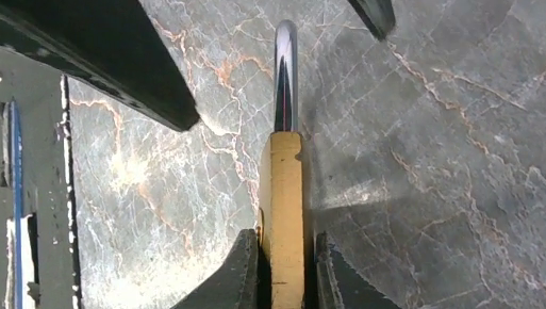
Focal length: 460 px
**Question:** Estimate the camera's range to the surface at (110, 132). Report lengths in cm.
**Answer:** 28.9 cm

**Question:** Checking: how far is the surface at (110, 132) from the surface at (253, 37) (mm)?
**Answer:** 116 mm

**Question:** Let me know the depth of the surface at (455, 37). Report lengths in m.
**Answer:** 0.169 m

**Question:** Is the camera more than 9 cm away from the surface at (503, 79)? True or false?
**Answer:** true

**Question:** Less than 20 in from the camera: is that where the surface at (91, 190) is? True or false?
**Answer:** true

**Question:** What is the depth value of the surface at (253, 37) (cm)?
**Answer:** 23.1 cm

